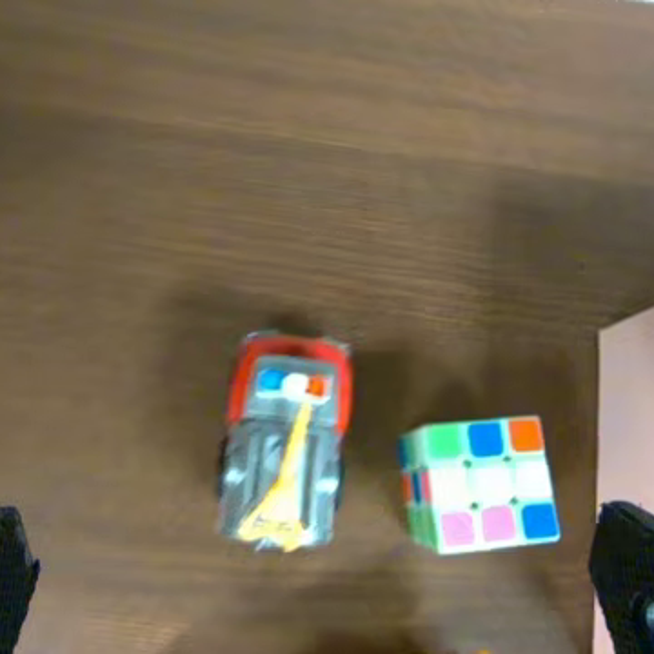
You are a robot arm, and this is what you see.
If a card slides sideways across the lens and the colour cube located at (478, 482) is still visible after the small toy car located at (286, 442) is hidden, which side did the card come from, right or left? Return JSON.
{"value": "left"}
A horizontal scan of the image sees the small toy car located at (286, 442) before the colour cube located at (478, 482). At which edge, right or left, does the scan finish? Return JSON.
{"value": "right"}
